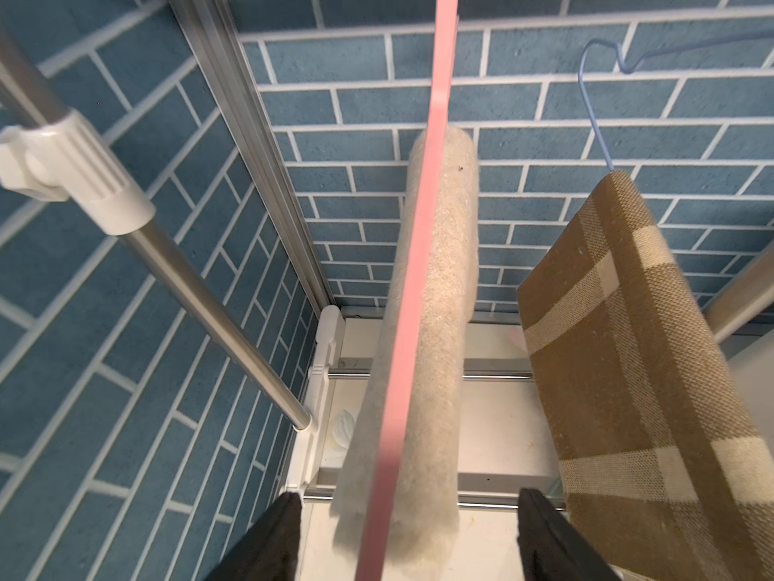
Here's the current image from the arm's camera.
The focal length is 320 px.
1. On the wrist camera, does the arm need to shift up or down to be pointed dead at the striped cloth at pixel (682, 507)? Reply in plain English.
From the wrist cam's viewpoint, getting the tool on the striped cloth at pixel (682, 507) means going down.
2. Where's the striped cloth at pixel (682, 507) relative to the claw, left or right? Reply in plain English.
To bring the tool in line with the striped cloth at pixel (682, 507), nudge it right.
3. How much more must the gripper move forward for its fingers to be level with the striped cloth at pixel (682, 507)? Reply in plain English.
The approach-axis offset between the TCP and the striped cloth at pixel (682, 507) is 65 mm.
